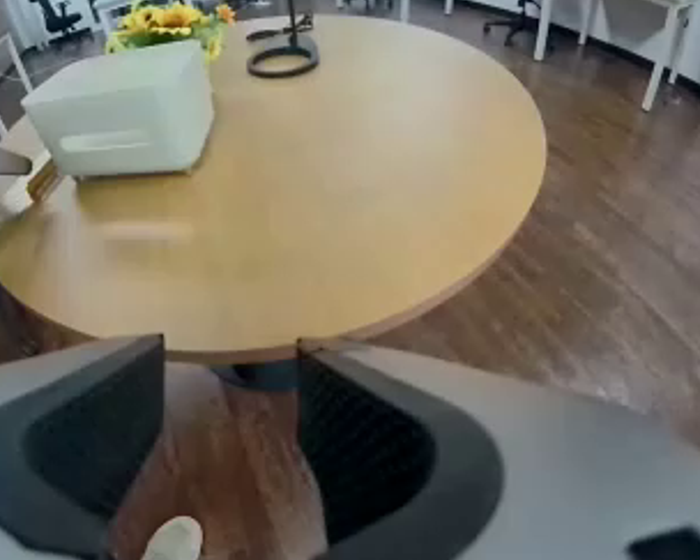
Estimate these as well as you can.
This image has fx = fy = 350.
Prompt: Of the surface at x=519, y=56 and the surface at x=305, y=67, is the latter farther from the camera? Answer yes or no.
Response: no

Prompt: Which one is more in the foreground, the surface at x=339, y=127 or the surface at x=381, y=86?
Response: the surface at x=339, y=127

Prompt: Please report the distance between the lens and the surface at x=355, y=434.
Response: ~0.097m

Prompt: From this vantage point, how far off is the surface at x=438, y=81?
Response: ~0.487m

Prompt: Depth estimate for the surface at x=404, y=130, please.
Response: ~0.410m

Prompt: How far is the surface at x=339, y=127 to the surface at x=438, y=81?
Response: ~0.201m

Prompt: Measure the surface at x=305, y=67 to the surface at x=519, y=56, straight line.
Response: ~2.518m

